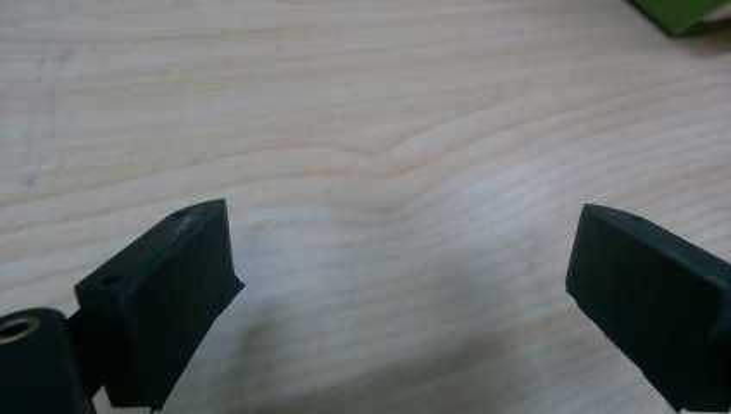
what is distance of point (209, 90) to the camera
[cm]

15.6 centimeters

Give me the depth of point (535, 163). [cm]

14.6 centimeters

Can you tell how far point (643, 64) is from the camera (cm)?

18.2 centimeters

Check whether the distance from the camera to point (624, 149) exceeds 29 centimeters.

no

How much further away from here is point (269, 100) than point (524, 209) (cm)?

2.0 centimeters

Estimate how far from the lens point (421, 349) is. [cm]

10.8 centimeters

